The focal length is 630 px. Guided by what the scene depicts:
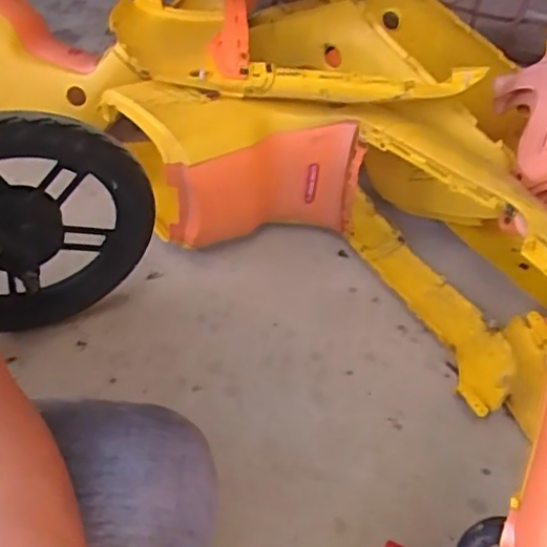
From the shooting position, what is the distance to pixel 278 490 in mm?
866

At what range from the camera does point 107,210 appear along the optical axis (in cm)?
131.3

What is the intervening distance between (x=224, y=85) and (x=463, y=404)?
2.252 feet

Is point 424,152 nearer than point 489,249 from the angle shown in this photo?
Yes

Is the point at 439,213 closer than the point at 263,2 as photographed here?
Yes

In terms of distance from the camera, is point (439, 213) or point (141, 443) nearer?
point (141, 443)

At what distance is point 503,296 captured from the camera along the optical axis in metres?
1.262

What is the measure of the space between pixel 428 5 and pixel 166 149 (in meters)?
0.612

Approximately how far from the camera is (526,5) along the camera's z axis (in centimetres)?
135.5

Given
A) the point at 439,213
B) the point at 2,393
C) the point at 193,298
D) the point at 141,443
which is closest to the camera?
the point at 2,393

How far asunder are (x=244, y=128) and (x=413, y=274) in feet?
1.368

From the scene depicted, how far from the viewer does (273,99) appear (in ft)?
3.693

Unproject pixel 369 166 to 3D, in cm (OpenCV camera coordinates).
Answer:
(19.8, -22.3, 130.7)

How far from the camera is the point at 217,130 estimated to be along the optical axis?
1.057 meters

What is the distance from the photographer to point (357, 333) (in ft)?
3.535

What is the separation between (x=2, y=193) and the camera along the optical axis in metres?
0.859

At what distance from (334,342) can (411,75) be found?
505 millimetres

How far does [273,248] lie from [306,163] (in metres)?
0.179

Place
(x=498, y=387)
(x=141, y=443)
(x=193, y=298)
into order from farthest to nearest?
(x=193, y=298)
(x=498, y=387)
(x=141, y=443)

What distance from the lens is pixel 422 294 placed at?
1.160 meters

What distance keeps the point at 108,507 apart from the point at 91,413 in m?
0.057

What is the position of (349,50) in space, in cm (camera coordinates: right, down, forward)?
(14.4, -42.5, 119.4)

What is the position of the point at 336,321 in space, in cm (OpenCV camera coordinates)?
(10.8, 8.3, 109.2)
